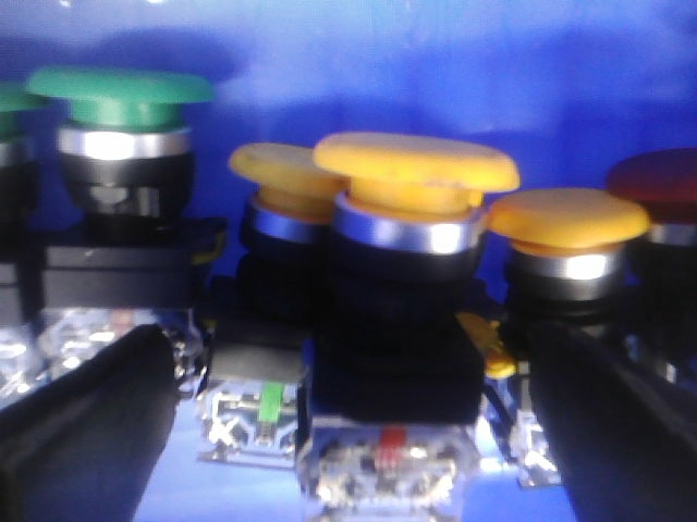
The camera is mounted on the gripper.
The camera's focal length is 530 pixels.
Which one is more distant from the lens: the yellow button near [416, 163] or the point at [209, 248]? Answer: point at [209, 248]
Depth to the point at [583, 344], please. Measure in inches. Just the number. Answer: 3.6
Estimate depth: the point at [582, 16]. Measure in inches. Just the number. Answer: 5.6
How far into the scene is the point at [14, 85], counting from the camera, in inches? Just the number. Answer: 4.6
Say the depth of the point at [235, 455]. Measure in inches. Just the number. Answer: 5.4
depth from camera for the point at [578, 163]
Measure in inches. Just the number. Answer: 6.2
Estimate the distance between the camera and the point at [437, 397]. Measure in inches. Just the number. Answer: 3.9
